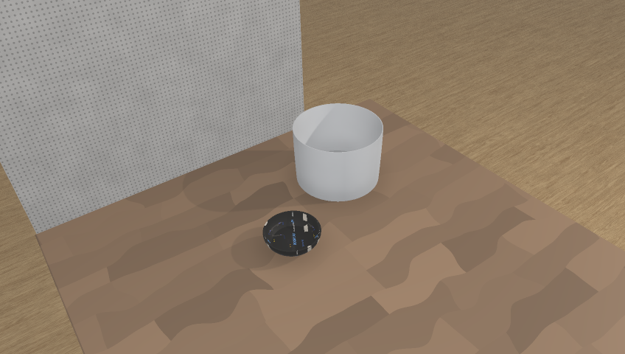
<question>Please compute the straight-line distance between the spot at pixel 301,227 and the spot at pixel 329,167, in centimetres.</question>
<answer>11.9</answer>
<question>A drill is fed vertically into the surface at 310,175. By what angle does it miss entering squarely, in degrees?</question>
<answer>88</answer>
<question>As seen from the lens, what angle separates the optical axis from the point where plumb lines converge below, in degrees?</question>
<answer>52</answer>
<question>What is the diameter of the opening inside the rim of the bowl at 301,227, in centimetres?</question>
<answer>9.5</answer>
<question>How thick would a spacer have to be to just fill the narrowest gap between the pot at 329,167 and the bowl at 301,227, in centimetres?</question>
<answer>7.5</answer>
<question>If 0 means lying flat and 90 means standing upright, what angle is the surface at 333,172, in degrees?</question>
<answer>89</answer>
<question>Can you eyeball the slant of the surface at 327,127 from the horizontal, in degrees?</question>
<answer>89</answer>
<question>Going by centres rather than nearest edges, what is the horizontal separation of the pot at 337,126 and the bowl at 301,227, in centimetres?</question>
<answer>20.9</answer>
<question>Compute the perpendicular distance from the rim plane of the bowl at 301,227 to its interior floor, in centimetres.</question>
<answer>2.3</answer>
